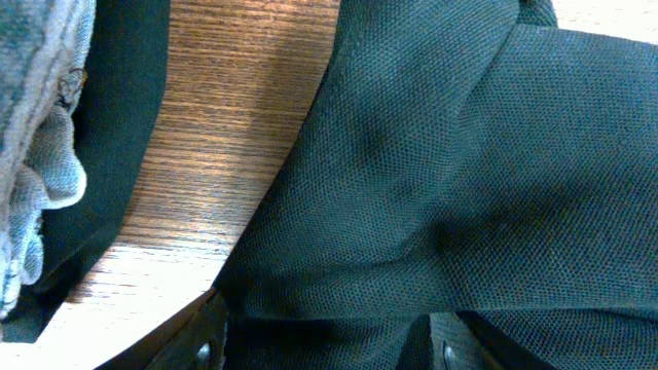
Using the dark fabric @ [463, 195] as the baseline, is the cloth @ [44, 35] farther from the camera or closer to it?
closer
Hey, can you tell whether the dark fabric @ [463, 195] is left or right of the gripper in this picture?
right
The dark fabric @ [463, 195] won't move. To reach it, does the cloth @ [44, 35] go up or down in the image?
down
